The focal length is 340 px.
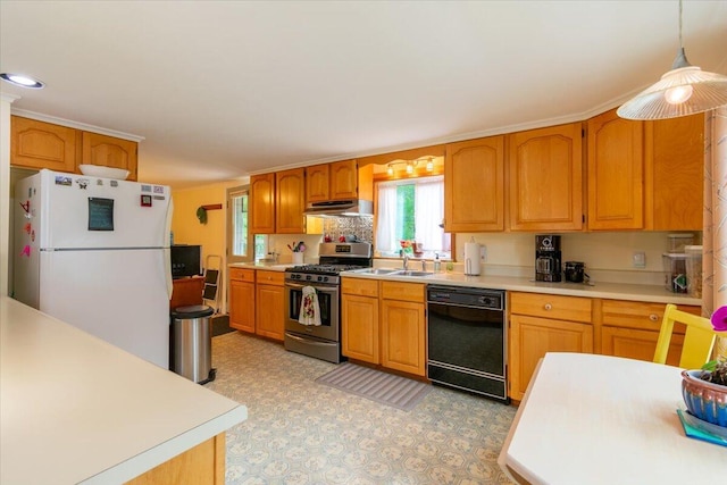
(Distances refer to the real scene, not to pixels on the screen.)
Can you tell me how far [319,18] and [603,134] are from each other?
6.88ft

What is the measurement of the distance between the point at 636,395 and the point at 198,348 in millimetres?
2996

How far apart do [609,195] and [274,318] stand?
3407 millimetres

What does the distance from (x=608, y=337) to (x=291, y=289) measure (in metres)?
2.84

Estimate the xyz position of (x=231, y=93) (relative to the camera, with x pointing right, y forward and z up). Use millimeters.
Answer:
(-851, 2176, 957)

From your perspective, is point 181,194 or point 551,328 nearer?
point 551,328

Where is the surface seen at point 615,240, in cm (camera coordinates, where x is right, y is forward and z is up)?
(196, 263, 2)

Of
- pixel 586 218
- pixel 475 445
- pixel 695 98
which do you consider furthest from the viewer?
pixel 586 218

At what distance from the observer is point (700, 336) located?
4.41ft

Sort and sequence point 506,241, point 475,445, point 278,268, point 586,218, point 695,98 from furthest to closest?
point 278,268, point 506,241, point 586,218, point 475,445, point 695,98

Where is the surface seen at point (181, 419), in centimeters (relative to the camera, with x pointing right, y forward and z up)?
(-38, 70, -36)

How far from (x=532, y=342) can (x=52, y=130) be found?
3960 millimetres

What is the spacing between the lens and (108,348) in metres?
1.12

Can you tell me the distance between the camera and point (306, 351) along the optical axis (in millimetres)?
3584

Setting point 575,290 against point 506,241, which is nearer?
point 575,290

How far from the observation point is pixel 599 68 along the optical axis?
1864 mm

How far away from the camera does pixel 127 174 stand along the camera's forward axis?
274cm

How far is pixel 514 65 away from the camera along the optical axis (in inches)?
72.1

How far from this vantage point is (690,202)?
2045mm

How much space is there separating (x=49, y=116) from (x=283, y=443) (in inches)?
116

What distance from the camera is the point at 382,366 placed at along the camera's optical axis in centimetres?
317

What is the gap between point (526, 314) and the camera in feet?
8.03

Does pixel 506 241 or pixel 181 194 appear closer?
pixel 506 241
